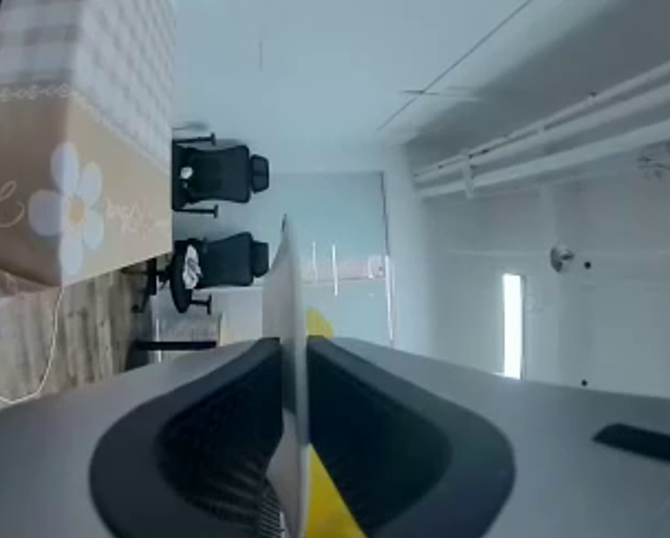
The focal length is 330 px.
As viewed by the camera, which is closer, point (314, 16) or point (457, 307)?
point (314, 16)

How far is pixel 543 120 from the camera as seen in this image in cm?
176.4

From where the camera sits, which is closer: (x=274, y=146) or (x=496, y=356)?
(x=274, y=146)

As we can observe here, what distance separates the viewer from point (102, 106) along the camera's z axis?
0.410m

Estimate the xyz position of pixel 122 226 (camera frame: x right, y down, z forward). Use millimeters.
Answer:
(-391, -64, 537)

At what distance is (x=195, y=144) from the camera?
2.475m

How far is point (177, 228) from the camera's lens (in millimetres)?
2831

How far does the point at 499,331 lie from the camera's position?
377.1 cm

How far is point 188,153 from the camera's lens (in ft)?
7.944

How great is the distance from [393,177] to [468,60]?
1811mm

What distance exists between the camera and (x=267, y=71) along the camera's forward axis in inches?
58.91

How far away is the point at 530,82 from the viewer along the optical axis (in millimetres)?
1919

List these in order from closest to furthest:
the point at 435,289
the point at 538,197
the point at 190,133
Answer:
1. the point at 190,133
2. the point at 538,197
3. the point at 435,289

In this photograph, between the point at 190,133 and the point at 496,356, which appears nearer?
the point at 190,133

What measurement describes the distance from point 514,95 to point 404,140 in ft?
3.986

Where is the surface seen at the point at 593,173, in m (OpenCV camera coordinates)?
(1.825, -0.559, 2.009)

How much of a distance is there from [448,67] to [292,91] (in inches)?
36.85

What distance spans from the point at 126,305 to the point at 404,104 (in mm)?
2562

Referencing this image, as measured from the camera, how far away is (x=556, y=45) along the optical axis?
1.404 meters

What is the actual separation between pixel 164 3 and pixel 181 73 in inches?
33.34

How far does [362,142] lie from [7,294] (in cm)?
312.3

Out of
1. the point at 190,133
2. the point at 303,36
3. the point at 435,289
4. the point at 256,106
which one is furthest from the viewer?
the point at 435,289

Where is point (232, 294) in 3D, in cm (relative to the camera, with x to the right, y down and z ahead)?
(-95.0, 26.1, 307.5)
